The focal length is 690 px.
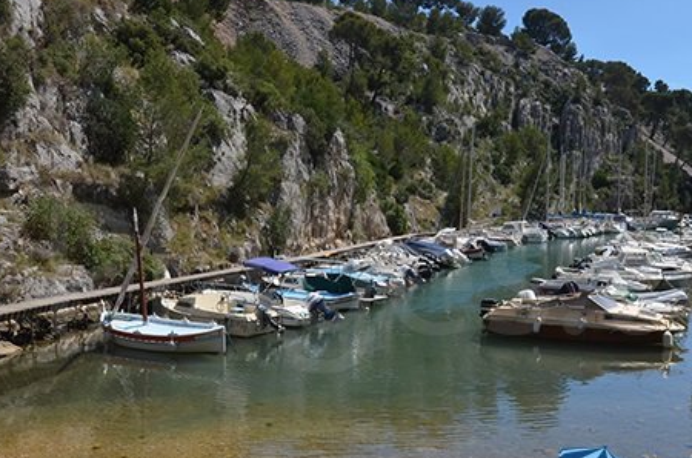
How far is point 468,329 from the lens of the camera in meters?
37.6

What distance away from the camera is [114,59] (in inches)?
2065

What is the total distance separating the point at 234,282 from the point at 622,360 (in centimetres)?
2527

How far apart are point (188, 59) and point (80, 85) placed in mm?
16631

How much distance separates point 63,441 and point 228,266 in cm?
3040

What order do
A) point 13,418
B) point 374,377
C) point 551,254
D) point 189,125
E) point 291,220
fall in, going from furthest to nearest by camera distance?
point 551,254 → point 291,220 → point 189,125 → point 374,377 → point 13,418

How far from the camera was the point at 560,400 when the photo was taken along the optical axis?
24161mm

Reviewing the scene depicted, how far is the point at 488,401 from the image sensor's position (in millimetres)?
24009

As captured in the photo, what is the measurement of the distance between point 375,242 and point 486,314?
122 ft

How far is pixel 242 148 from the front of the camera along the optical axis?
202 feet

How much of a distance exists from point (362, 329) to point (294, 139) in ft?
110

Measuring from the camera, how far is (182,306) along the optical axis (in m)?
36.7

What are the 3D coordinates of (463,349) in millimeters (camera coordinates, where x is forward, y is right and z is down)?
(32842, 5680, 5831)

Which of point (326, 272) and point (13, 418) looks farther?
point (326, 272)

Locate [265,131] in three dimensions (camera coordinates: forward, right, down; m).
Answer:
(60.28, -6.97, -8.43)

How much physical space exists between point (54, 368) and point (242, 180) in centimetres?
2956

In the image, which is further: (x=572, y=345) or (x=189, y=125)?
(x=189, y=125)

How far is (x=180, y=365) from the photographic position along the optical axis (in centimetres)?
3011

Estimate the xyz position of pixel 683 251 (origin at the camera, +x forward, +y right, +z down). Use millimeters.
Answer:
(63935, 31855, 2104)

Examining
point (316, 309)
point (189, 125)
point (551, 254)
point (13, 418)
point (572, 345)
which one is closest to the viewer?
point (13, 418)

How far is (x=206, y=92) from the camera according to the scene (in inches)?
2452

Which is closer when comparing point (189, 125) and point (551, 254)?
point (189, 125)

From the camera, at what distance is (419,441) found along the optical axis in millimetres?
19733
